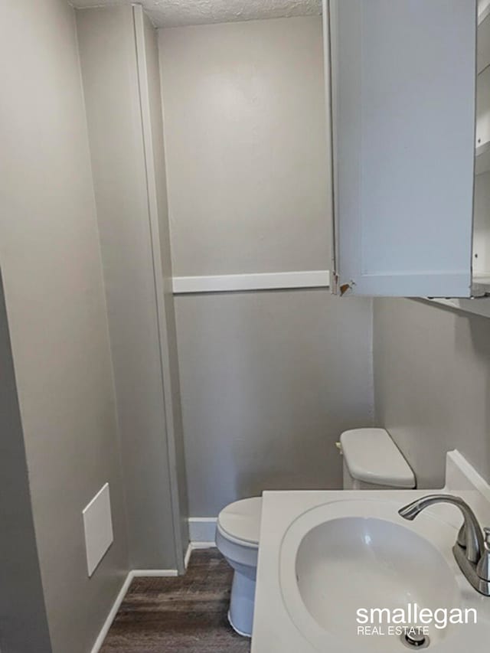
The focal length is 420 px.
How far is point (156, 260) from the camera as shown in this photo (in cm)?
177

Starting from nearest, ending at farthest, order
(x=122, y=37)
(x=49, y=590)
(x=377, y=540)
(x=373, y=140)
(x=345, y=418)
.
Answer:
(x=373, y=140), (x=377, y=540), (x=49, y=590), (x=122, y=37), (x=345, y=418)

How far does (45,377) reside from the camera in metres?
1.32

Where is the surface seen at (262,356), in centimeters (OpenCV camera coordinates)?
(9, 14, 201)

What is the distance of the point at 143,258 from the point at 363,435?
118cm

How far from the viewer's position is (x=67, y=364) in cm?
146

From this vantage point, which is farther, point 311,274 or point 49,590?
point 311,274

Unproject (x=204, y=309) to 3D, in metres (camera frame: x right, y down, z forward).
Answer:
(-0.19, -0.08, 2.00)

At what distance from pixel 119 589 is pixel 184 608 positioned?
1.01ft

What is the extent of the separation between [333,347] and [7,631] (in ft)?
5.25

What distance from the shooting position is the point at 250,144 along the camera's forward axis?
1.87 metres

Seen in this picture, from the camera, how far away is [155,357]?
182cm

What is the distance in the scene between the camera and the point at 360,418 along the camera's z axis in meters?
2.03

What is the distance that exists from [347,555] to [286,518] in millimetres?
168

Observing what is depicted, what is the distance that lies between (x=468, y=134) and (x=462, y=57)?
13 centimetres

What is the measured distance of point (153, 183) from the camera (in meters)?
1.72

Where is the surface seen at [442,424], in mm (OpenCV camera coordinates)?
(557, 276, 1173)

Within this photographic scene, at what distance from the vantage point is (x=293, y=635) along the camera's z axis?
2.30ft

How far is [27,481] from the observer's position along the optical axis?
3.96 ft

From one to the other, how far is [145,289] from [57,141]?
0.63 meters

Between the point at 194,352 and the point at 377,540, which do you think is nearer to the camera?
the point at 377,540

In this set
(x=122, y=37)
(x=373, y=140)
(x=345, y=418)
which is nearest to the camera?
(x=373, y=140)

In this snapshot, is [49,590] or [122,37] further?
[122,37]
